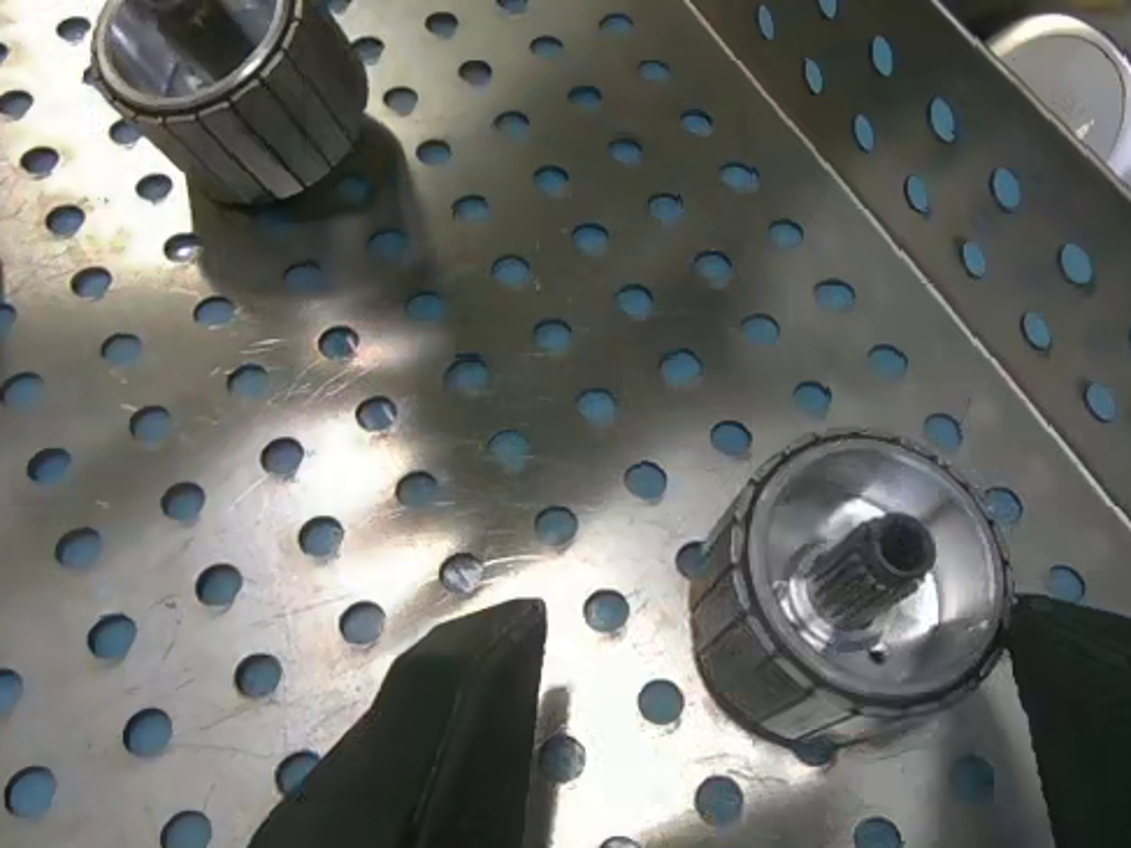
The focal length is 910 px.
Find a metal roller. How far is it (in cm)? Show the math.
Location: (242, 80)
Opposite edges: (107, 95), (365, 95)
Size in the image = 365 - 107 = 258 px
Real size: about 3.7 cm
Distance = focal length * real size / size in the image = 910 * 3.7 / 258 = 13.1 cm
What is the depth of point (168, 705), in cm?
11.4
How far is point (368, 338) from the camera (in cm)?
13.8
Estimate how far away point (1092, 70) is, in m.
0.158
